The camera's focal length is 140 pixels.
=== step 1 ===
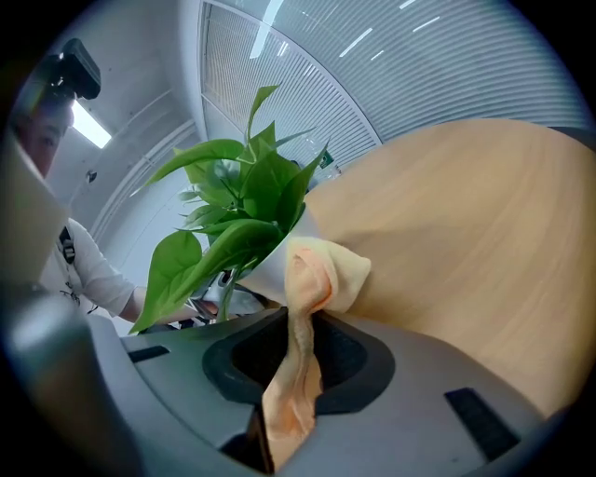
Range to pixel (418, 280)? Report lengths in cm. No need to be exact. 10
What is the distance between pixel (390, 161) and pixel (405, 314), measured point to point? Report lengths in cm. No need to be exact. 40
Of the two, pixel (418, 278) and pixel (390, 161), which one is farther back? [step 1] pixel (390, 161)
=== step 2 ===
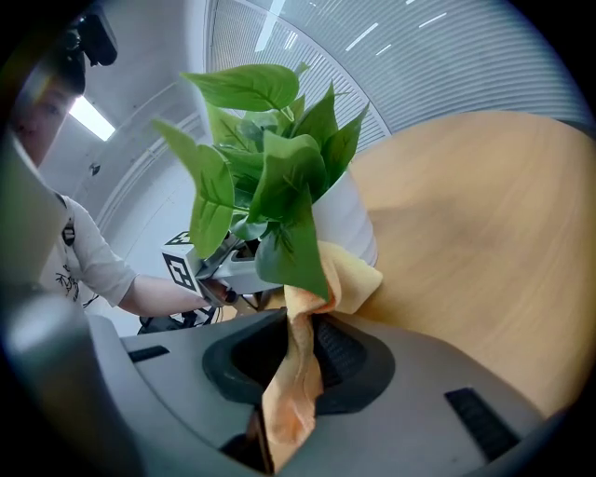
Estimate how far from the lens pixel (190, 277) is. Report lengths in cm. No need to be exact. 13
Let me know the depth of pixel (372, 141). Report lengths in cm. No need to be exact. 68
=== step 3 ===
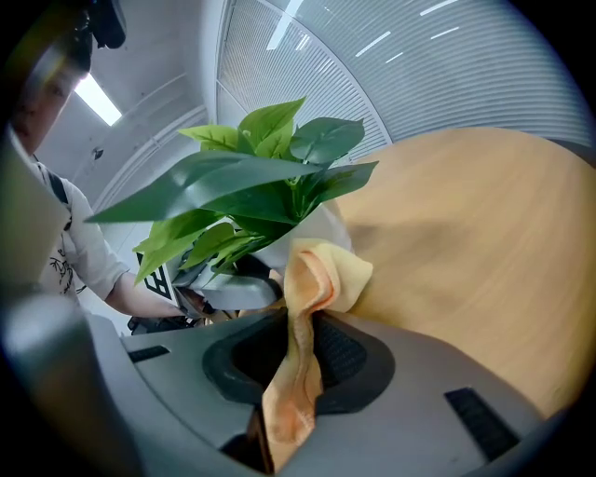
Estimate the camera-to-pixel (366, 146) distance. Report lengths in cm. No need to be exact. 75
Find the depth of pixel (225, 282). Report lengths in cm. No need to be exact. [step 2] 14
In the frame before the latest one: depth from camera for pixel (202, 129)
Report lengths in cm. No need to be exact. 197
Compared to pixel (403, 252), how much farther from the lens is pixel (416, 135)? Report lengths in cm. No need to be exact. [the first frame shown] 19
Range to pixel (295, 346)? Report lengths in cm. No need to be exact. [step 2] 9
